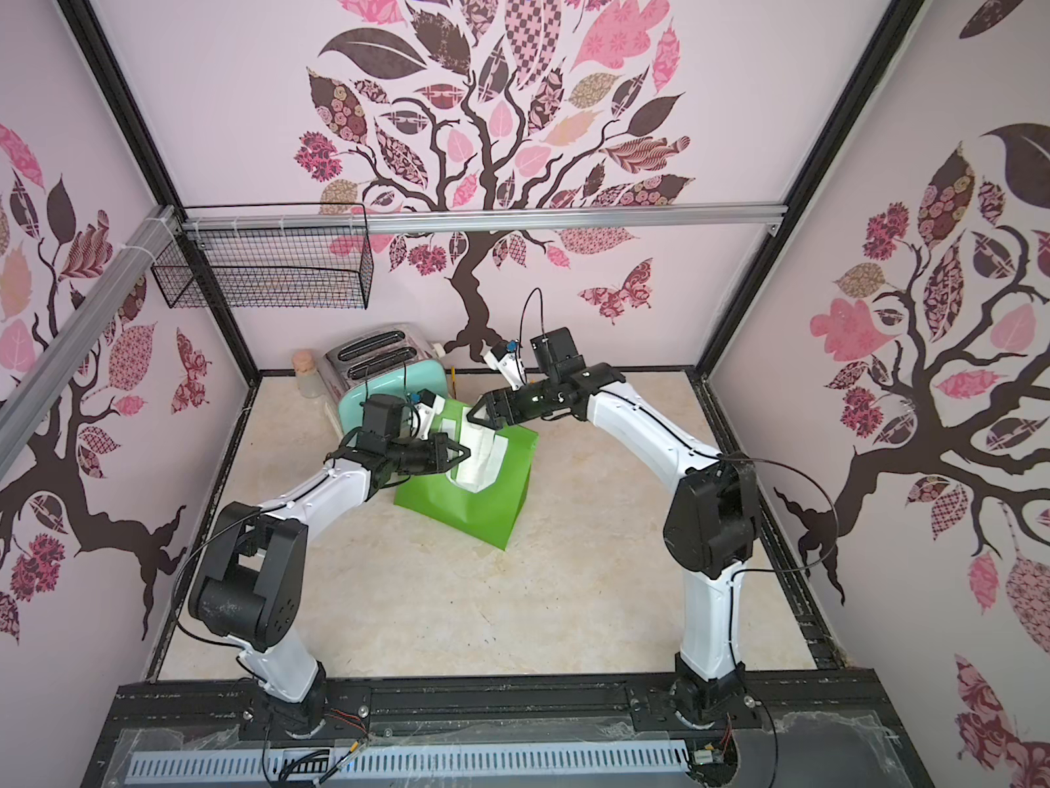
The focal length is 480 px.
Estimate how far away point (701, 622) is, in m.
0.611
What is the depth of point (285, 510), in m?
0.515
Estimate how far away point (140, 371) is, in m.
0.843
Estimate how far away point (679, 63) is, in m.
0.762
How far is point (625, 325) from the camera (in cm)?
119.2
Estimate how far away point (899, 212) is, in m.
0.729
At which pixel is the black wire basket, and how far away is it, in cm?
(197, 268), 97.8 cm
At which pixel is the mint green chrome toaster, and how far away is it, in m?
(398, 359), 1.004 m
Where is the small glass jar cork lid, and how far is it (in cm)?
(306, 361), 110.5 cm
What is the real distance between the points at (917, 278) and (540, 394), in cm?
57.1
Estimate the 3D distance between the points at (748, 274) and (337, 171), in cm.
89.1
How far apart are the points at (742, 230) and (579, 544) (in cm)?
75.3
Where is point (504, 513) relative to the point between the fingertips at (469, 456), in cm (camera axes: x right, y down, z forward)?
6.3, 10.4, -0.9
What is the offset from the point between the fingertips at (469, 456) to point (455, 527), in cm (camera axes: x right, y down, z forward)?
-2.6, 13.7, 2.3
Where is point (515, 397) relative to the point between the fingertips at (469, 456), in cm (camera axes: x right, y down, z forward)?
7.7, -10.5, -6.9
